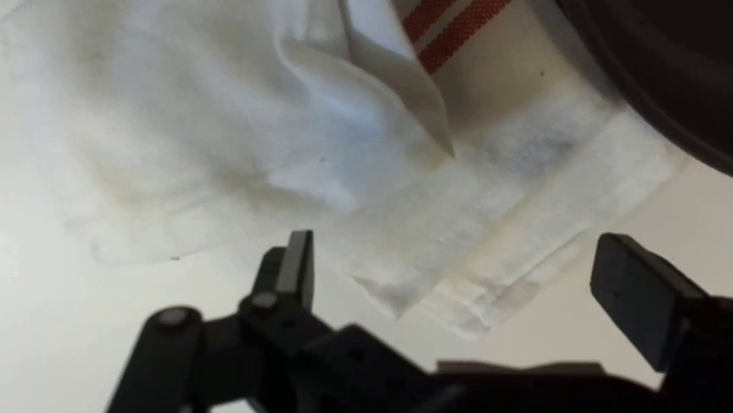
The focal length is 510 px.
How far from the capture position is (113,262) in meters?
0.196

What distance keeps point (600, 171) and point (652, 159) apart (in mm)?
22

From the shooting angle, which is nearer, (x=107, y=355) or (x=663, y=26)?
(x=663, y=26)

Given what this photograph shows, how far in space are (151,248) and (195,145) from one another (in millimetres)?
44

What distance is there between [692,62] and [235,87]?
176mm

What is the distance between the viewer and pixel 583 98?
0.212m

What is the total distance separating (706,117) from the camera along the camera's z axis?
199mm

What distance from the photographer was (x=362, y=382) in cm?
8.5

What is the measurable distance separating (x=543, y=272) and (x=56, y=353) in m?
0.236

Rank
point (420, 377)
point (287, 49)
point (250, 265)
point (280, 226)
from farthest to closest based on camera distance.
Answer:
point (250, 265) > point (280, 226) > point (287, 49) > point (420, 377)

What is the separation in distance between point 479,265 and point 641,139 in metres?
0.089

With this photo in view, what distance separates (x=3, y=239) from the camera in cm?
22.0

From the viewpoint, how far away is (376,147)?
0.566ft

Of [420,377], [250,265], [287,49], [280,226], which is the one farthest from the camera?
[250,265]

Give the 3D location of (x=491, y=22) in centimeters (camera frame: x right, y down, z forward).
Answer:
(4.8, -7.1, 19.7)

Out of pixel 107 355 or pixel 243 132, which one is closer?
pixel 243 132

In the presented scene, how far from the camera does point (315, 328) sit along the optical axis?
10.6 centimetres

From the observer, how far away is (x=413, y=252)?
23.4cm

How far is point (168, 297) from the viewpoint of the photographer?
23.9 cm

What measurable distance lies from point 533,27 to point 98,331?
23.4 centimetres

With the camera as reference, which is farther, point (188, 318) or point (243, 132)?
point (243, 132)

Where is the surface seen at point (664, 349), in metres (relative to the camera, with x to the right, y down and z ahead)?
(0.075, 0.036, 0.131)

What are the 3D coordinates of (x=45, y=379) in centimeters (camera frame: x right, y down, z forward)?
(-15.5, 8.4, 24.7)
